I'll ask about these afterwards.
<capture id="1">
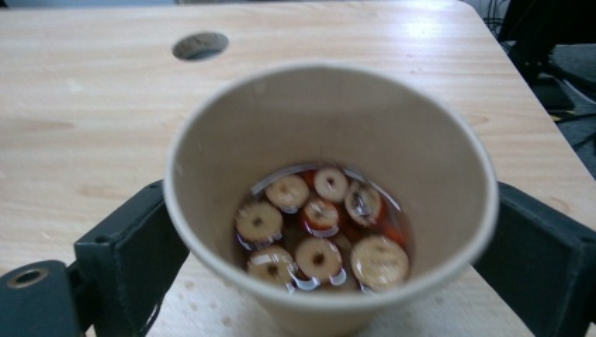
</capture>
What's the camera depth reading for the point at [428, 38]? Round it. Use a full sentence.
Measured from the camera, the point at [428, 38] is 26 cm away.
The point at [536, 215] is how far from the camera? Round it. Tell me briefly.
The point at [536, 215] is at a depth of 7 cm.
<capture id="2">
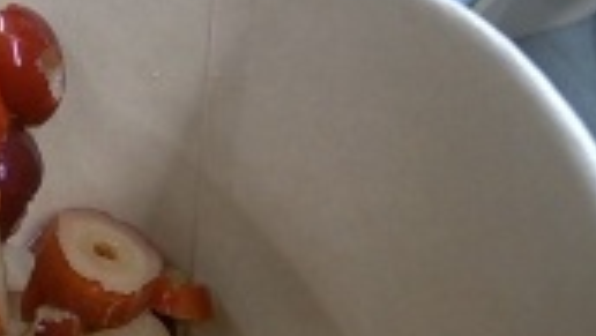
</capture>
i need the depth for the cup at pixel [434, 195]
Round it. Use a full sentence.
Seen from the camera, the cup at pixel [434, 195] lies at a depth of 10 cm.
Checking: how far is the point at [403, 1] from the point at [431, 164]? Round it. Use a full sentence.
Going straight from the point at [403, 1] to the point at [431, 164] covers 2 cm.
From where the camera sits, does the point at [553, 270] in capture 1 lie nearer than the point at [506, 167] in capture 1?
yes
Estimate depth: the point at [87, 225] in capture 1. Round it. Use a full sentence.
The distance from the camera to the point at [87, 225] in capture 1 is 16 cm.
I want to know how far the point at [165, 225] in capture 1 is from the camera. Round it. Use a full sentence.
The point at [165, 225] in capture 1 appears at a camera distance of 7 cm.
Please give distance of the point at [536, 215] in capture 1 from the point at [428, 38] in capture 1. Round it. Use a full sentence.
As the crow flies, the point at [536, 215] in capture 1 to the point at [428, 38] in capture 1 is 23 cm.
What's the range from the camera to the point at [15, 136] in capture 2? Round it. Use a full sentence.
The depth of the point at [15, 136] in capture 2 is 9 cm.
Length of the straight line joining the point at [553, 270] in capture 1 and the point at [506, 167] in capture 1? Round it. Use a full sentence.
The vector from the point at [553, 270] in capture 1 to the point at [506, 167] in capture 1 has a length of 13 cm.
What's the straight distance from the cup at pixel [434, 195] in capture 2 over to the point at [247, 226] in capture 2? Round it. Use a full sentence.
The direct distance between the cup at pixel [434, 195] in capture 2 and the point at [247, 226] in capture 2 works out to 5 cm.
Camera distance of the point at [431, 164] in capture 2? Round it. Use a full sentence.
From the lens, the point at [431, 164] in capture 2 is about 10 cm away.
